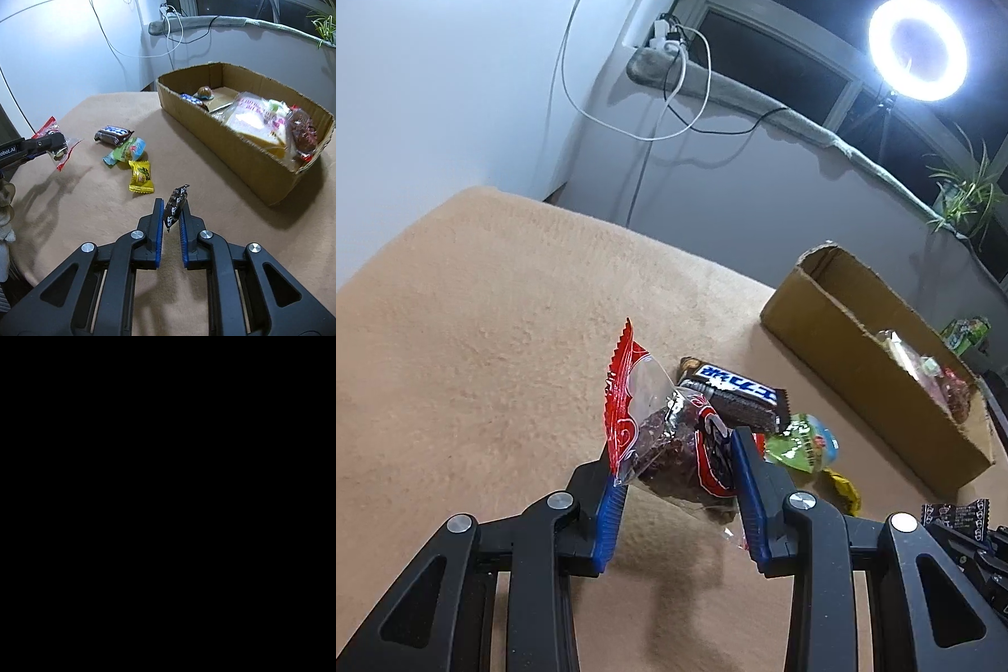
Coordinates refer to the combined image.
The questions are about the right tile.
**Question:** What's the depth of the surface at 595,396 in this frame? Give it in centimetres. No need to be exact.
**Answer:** 18

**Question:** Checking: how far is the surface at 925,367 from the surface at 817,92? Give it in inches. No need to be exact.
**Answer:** 52

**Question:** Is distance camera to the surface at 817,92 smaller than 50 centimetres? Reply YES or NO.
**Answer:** NO

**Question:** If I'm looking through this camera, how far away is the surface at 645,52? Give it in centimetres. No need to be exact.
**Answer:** 48

